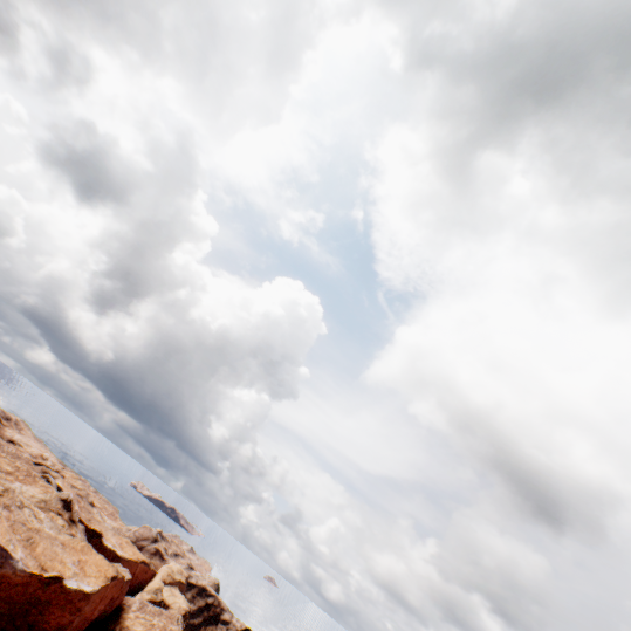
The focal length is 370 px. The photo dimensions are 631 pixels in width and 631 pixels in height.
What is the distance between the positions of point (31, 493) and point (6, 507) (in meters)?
17.4

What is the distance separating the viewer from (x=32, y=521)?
44.1m

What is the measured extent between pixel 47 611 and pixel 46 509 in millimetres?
20493

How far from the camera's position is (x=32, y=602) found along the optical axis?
122 feet

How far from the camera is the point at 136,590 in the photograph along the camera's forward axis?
71.3 meters

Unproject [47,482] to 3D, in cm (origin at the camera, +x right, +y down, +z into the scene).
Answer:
(-4412, 2700, 6164)

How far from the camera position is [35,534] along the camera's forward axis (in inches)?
1684

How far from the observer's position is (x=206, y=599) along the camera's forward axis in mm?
82226

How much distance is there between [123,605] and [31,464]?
1046 inches

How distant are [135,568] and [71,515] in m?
20.5

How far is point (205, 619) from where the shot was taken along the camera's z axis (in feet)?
263

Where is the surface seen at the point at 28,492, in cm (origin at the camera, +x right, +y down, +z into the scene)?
(-4206, 2543, 5493)

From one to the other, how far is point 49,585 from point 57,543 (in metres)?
7.98

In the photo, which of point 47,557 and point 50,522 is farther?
point 50,522

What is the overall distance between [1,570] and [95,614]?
1707cm

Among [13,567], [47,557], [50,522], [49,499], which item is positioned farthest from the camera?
[49,499]

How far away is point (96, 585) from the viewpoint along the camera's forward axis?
41776 mm

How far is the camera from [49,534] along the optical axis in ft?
146

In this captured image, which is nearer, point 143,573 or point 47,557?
point 47,557

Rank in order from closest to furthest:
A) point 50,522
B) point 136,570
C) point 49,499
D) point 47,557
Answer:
point 47,557, point 50,522, point 49,499, point 136,570

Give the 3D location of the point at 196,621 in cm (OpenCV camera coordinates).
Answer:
(-2461, 6140, 7944)

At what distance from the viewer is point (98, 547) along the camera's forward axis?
65.9 meters

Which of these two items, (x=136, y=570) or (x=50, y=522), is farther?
(x=136, y=570)
